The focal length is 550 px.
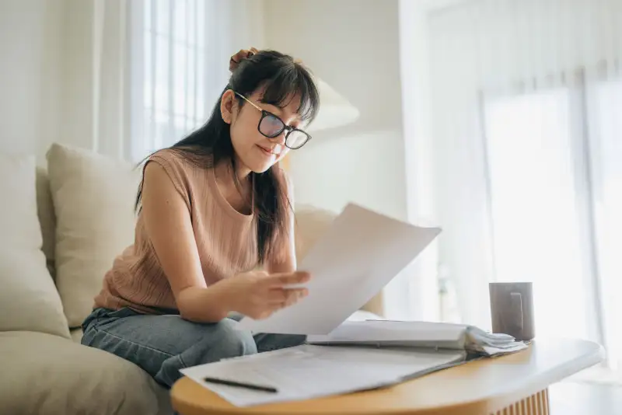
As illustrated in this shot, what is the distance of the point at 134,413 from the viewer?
0.87 m

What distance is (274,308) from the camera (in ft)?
2.30

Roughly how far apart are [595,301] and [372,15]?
156 cm

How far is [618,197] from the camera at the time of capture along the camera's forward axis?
7.46 feet

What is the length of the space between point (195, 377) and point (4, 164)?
106 centimetres

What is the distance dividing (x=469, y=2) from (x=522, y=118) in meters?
0.66

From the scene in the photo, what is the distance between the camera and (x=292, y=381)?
0.62 metres

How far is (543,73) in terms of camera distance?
8.18ft

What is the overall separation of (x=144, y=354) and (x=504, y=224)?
2021 millimetres

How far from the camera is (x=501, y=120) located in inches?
103

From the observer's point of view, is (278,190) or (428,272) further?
(428,272)

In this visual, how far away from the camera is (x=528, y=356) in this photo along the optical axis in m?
0.83

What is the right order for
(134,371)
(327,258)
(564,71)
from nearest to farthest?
(327,258)
(134,371)
(564,71)

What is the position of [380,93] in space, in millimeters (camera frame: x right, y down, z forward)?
(307, -503, 2439)

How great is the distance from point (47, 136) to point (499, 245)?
76.3 inches

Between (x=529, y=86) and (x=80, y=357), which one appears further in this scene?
(x=529, y=86)

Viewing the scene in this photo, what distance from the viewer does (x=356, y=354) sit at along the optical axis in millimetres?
792

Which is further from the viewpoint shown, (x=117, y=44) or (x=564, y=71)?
(x=564, y=71)

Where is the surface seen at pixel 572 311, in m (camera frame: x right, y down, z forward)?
(1.11, 0.44, 2.36)

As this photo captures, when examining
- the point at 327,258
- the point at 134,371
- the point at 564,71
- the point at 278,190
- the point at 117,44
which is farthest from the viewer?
the point at 564,71

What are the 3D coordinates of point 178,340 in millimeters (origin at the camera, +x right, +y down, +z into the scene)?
(-205, 207, 856)

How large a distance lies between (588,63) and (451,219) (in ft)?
3.05

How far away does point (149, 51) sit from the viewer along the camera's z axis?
7.21 feet
